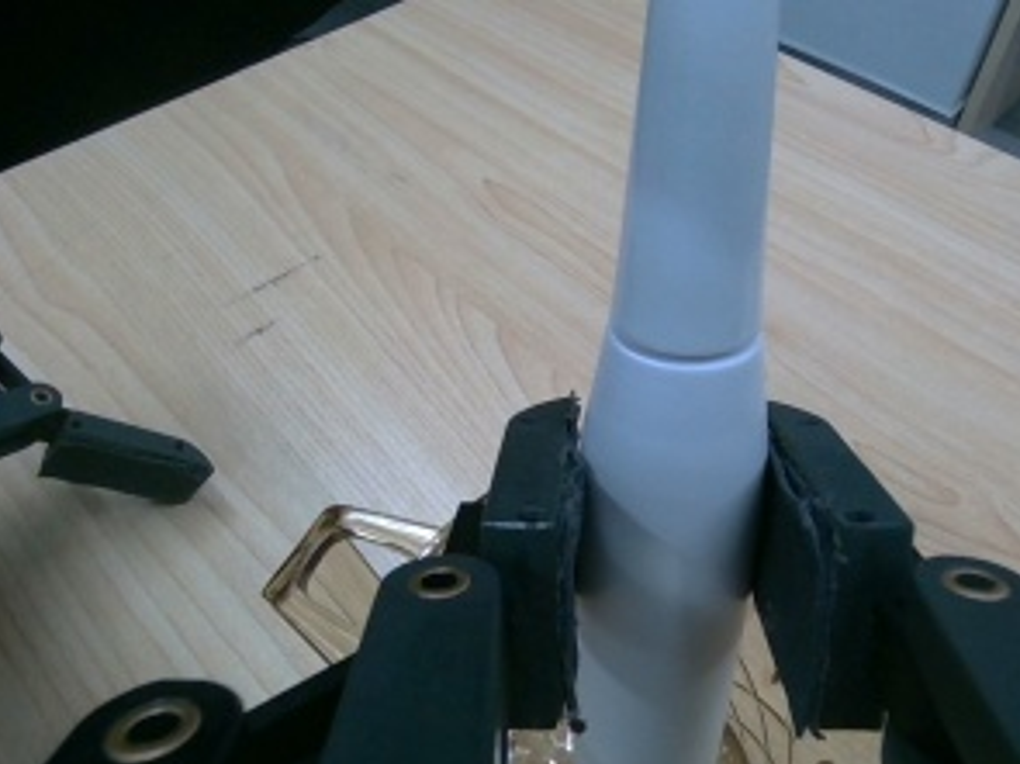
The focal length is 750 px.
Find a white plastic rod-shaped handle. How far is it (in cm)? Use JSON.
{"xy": [679, 430], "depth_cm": 8.3}
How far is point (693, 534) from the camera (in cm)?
8.8
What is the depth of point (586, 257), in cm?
30.0
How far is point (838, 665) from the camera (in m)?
0.075
